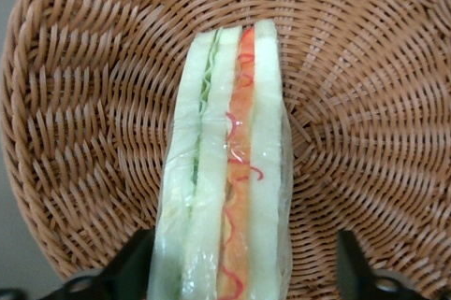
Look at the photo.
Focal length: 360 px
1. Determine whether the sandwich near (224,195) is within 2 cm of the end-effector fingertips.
no
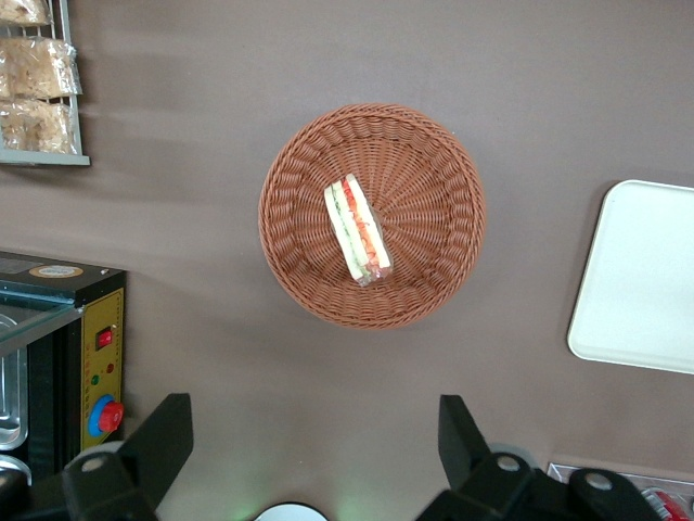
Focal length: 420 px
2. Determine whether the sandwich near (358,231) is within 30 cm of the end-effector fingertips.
no
